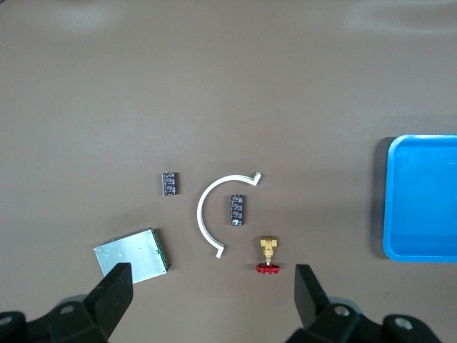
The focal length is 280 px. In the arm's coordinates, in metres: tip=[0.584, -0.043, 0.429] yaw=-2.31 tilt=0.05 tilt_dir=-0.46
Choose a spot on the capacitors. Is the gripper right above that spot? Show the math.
Capacitors: pixel (169, 184)
Spot straight below the gripper: (229, 195)
Offset right in the image ≈ -0.123 m
Offset up in the image ≈ 0.027 m
Image right, in the arm's axes = (cos(yaw), sin(yaw)) = (cos(-2.31), sin(-2.31)) = (-0.674, -0.739)
Image up, in the arm's axes = (-sin(yaw), cos(yaw)) = (0.739, -0.674)
Move = offset right × image right + offset up × image up = -0.123 × (-0.674, -0.739) + 0.027 × (0.739, -0.674) = (0.103, 0.073) m
New position = tip + move = (0.584, -0.043) + (0.103, 0.073) = (0.687, 0.030) m
Distance to move = √(0.103² + 0.073²) = 0.126 m
Lined up (within 0.02 m)? 0.126 ≥ 0.02, so no
